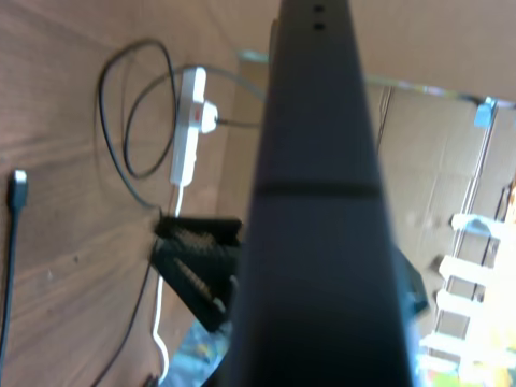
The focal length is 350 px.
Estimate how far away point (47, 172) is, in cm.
31.1
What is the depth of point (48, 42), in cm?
28.3
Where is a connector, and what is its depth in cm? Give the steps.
Pixel: (16, 198)
Opposite edges: (17, 170), (17, 211)
Size in the image = 211 - 170 = 41 px
Physical size ≈ 3.3 cm
Depth = focal length * physical size / size in the image = 350 * 3.3 / 41 = 28.2 cm
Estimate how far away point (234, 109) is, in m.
1.050
